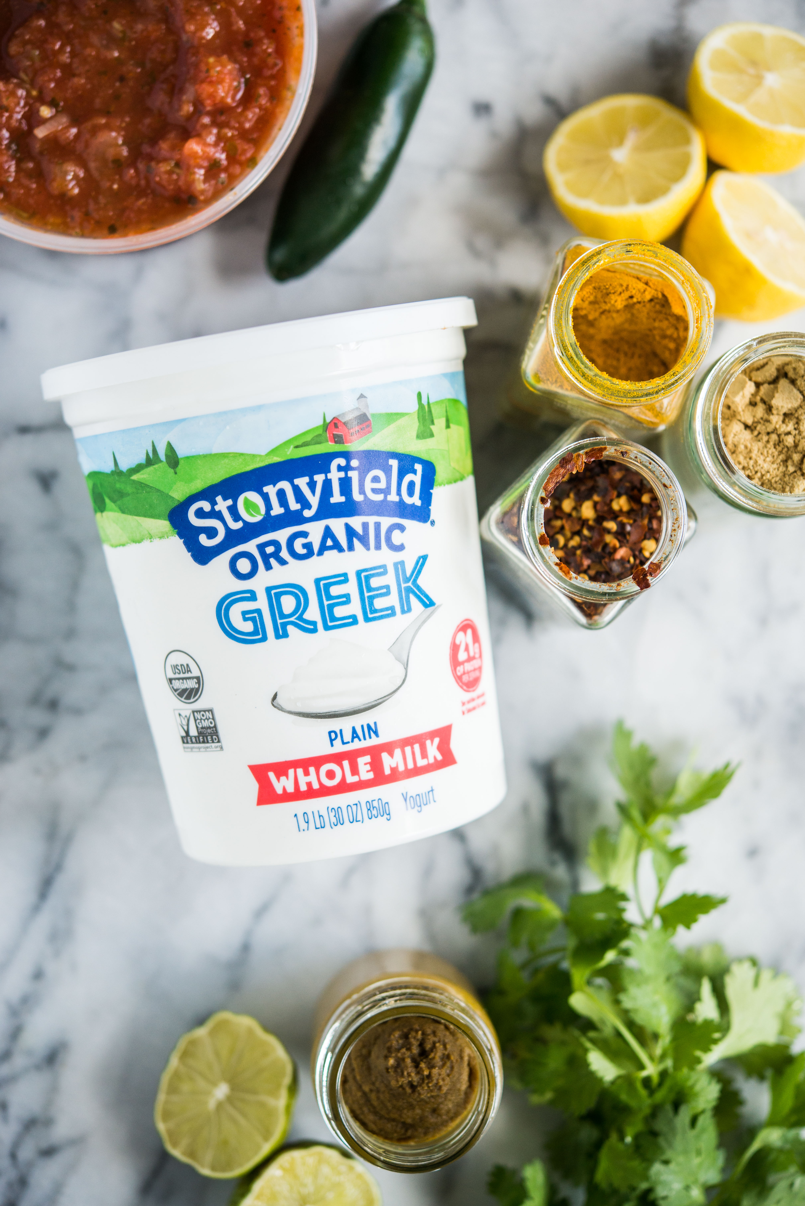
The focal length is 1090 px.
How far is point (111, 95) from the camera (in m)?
0.316
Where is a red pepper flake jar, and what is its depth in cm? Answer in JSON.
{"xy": [534, 523], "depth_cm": 29.2}
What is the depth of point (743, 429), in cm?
30.3
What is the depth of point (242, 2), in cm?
31.6
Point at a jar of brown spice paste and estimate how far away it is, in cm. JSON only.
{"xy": [404, 1060], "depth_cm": 32.4}
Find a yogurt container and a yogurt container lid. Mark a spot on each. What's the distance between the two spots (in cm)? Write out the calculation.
Yogurt container: at (298, 578), depth ≈ 27.9 cm
Yogurt container lid: at (258, 344), depth ≈ 26.9 cm
Difference in the image plane ≈ 5.8 cm
Depth difference = 27.9 − 26.9 = 1.0 cm
Distance = √(difference in the image plane² + depth difference²) = √(5.8² + 1.0²) = 5.9 cm
